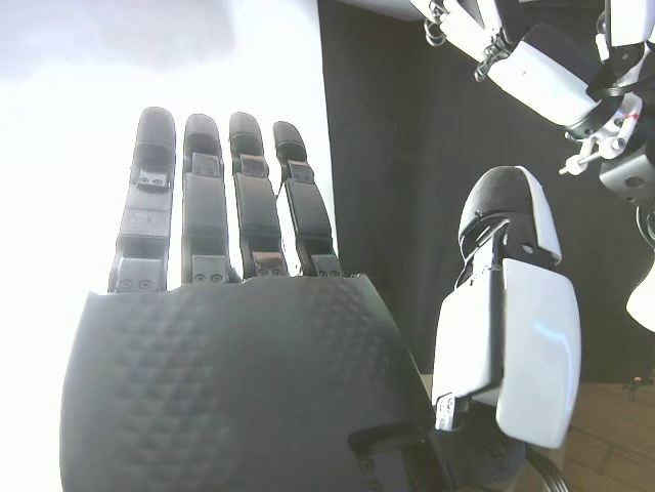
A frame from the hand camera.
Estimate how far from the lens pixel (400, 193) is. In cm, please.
83.8 cm.
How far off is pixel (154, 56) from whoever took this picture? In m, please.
About 0.396 m from the camera.
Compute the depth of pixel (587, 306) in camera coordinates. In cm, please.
80.8 cm, roughly.
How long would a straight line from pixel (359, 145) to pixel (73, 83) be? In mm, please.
The distance is about 523 mm.
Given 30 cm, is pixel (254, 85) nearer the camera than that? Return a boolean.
false
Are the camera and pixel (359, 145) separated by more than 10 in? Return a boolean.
true
